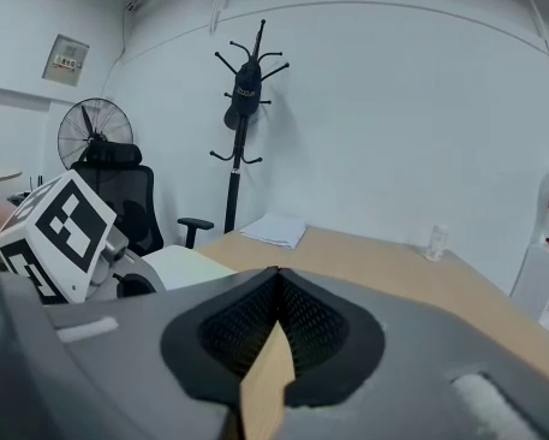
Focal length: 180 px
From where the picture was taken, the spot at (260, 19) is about 73.4 cm away.
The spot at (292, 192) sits 92.4 cm from the camera.
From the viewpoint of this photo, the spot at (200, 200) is 116.5 cm away.
